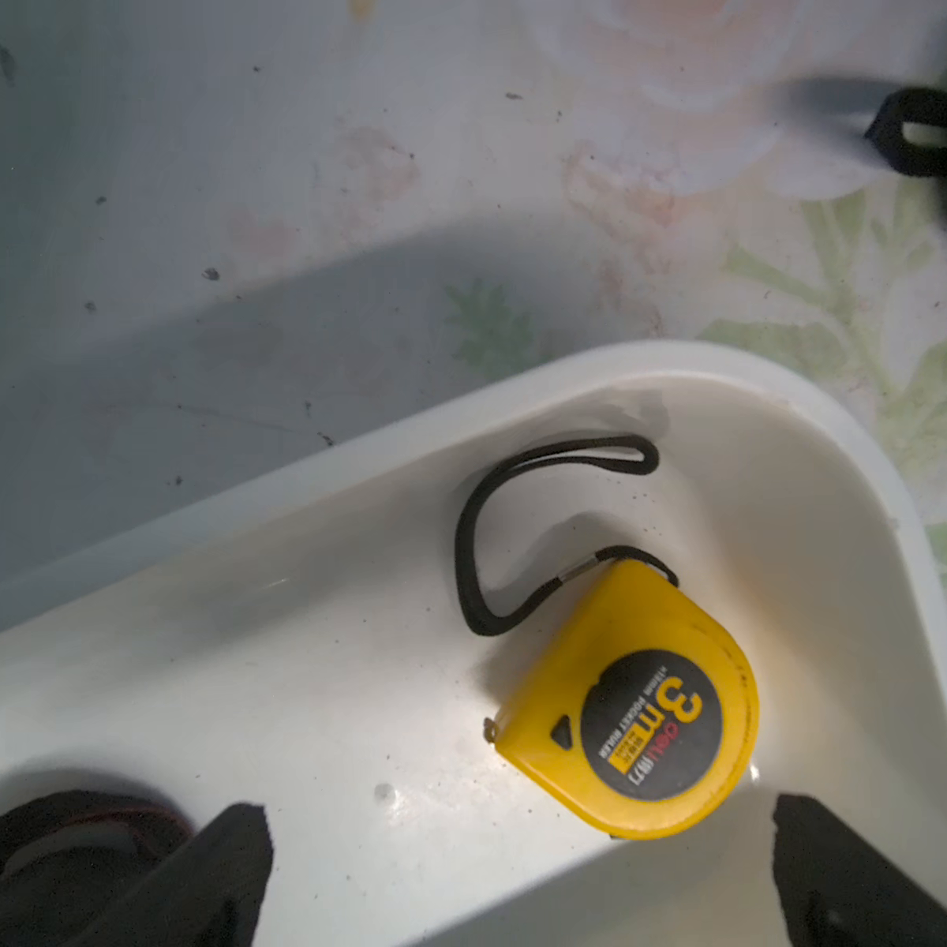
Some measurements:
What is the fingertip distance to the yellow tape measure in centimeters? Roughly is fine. It measures 4 cm.
